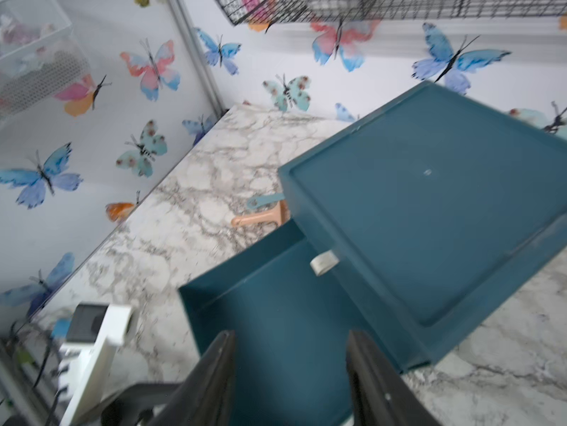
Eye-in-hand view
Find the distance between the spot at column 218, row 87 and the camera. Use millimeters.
755 mm
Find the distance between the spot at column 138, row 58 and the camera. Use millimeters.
573 mm
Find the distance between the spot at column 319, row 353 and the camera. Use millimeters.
269 mm
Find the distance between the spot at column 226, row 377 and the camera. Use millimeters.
82 mm
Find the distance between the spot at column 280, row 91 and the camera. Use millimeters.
659 mm
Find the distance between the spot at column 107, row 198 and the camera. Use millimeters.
600 mm
